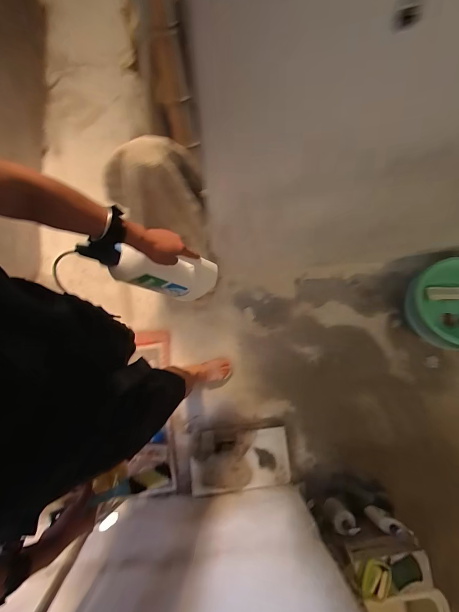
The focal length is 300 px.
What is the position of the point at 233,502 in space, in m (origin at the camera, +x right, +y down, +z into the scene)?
(0.014, 0.706, 1.080)

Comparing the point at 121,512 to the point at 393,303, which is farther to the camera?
the point at 393,303

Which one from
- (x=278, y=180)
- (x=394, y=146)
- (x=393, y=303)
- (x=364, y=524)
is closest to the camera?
(x=394, y=146)

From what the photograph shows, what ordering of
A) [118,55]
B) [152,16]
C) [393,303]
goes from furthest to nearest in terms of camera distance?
[118,55] → [393,303] → [152,16]

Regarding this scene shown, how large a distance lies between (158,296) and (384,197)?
914mm

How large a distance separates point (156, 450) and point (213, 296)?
654mm

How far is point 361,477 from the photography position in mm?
1224

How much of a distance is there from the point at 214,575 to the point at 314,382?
2.597 ft

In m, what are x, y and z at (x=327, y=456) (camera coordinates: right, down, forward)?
(0.415, 0.640, 1.275)

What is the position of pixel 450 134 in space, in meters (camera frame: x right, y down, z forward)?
(0.374, -0.291, 0.509)

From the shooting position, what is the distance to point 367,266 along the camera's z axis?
1.366 metres

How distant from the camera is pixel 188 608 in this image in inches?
23.74

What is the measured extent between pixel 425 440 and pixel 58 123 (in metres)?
2.230

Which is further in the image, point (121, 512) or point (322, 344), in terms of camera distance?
point (322, 344)

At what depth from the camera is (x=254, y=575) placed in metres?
0.662

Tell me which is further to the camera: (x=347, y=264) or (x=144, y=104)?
(x=144, y=104)

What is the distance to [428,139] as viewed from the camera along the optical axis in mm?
519

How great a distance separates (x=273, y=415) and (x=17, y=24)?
2.117m

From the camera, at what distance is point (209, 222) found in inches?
35.37

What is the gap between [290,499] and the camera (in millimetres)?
1072

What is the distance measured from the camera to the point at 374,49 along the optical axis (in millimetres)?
377

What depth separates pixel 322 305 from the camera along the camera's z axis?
135.5 cm

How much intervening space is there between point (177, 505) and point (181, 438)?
0.780 feet
